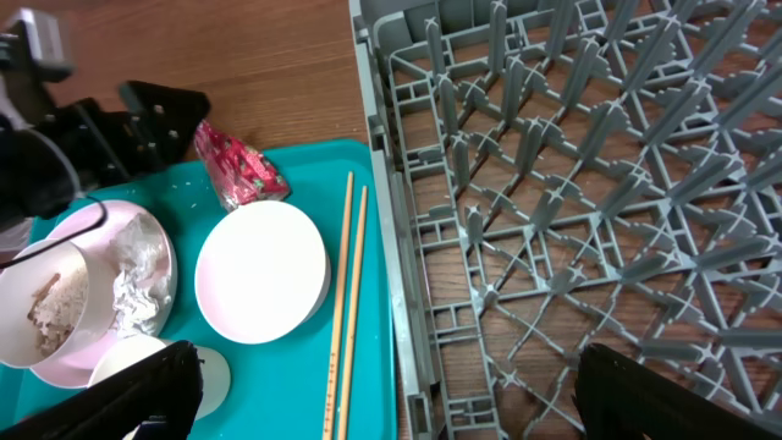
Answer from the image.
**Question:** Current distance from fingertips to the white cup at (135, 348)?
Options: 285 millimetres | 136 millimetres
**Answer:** 285 millimetres

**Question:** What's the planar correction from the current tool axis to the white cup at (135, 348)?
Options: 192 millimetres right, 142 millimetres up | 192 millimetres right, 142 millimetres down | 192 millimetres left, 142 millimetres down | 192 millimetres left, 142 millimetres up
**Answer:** 192 millimetres left, 142 millimetres down

